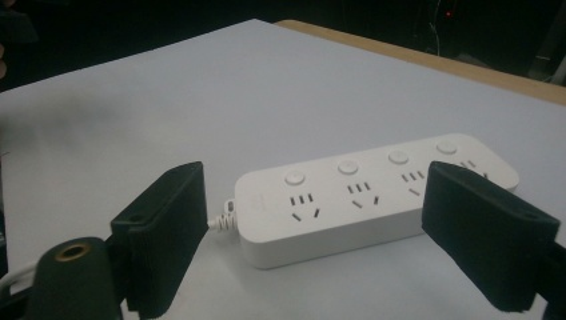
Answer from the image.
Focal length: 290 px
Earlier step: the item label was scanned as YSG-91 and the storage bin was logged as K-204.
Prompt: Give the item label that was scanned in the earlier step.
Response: YSG-91

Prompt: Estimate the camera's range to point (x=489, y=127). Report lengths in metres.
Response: 0.304 meters

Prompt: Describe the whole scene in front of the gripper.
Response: A white power strip with a row of outlets and round buttons lies on a pale tabletop. Two dark gripper fingers reach in from the bottom of the view on either side of it. The background beyond the table is dark.

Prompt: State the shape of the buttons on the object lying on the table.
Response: Round

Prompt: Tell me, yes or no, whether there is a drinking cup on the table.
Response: No, there isn't.

